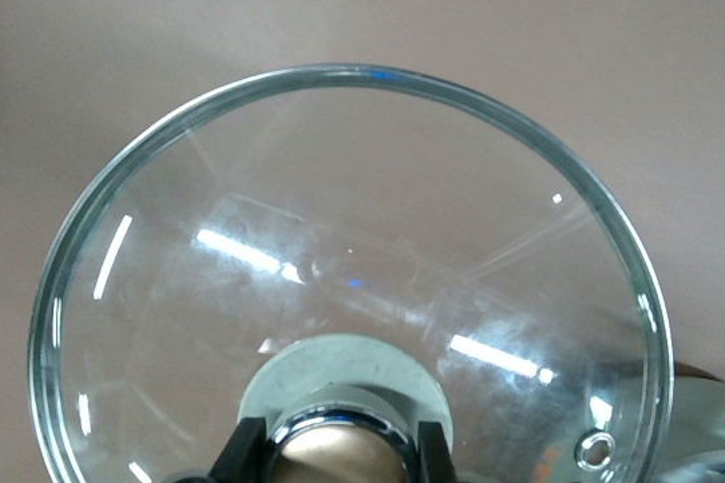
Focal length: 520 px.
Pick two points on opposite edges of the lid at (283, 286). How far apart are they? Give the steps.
True span: about 22.5 cm
Endpoints: (43, 277), (661, 302)
Span in pixels = sqrt((661 - 43)^2 + (302 - 277)^2) = 619 px
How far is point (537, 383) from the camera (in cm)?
22.2
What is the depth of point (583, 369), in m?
0.215
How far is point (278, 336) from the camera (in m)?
0.249
